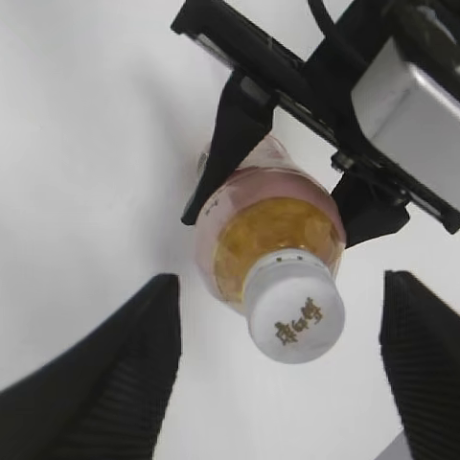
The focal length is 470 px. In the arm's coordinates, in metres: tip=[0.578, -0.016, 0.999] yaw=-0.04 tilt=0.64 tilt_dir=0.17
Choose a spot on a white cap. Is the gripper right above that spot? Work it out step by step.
White cap: at (294, 309)
Spot straight below the gripper: (61, 165)
Error right in the picture ≈ 0.022 m
Error up in the picture ≈ -0.016 m
Picture right, in the arm's axes = (cos(yaw), sin(yaw)) = (cos(-0.04), sin(-0.04)) = (0.999, -0.040)
Picture up, in the arm's axes = (-sin(yaw), cos(yaw)) = (0.040, 0.999)
Move = error right × picture right + error up × picture up = 0.022 × (0.999, -0.040) + (-0.016) × (0.040, 0.999) = (0.021, -0.017) m
Target = tip + move = (0.578, -0.016) + (0.021, -0.017) = (0.599, -0.033) m
Distance to move = √(0.021² + (-0.017)²) = 0.027 m
Lined up (within 0.02 m)? 0.027 ≥ 0.02, so no
